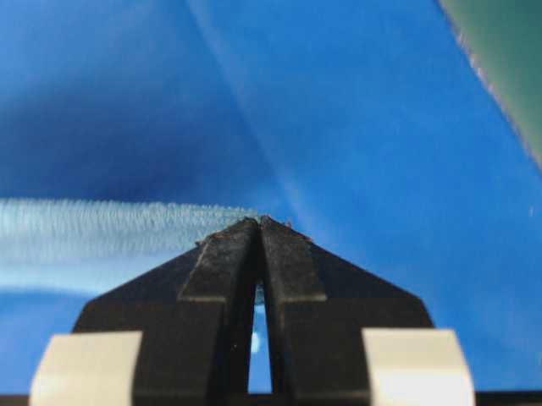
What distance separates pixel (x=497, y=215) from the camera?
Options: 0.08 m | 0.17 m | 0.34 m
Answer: 0.34 m
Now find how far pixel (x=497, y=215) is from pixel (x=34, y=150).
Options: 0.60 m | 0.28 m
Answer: 0.28 m
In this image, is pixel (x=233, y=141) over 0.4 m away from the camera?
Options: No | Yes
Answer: No
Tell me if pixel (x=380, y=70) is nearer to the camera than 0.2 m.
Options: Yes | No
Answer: No
